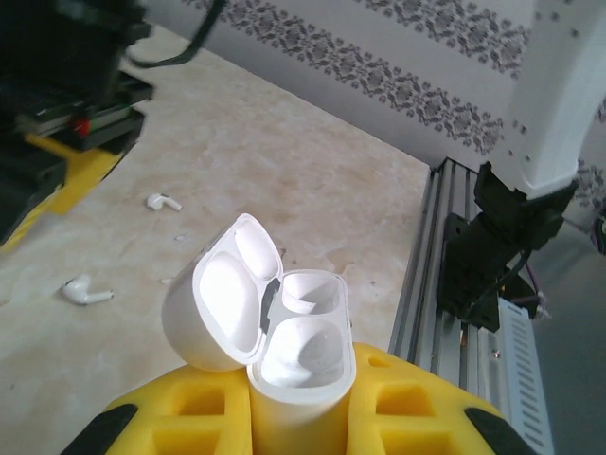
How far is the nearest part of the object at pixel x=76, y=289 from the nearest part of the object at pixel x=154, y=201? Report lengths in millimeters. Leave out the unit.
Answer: 94
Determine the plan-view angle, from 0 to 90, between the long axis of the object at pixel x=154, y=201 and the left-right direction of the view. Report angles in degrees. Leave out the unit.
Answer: 17
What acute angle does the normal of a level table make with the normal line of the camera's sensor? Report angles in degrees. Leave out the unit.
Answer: 52
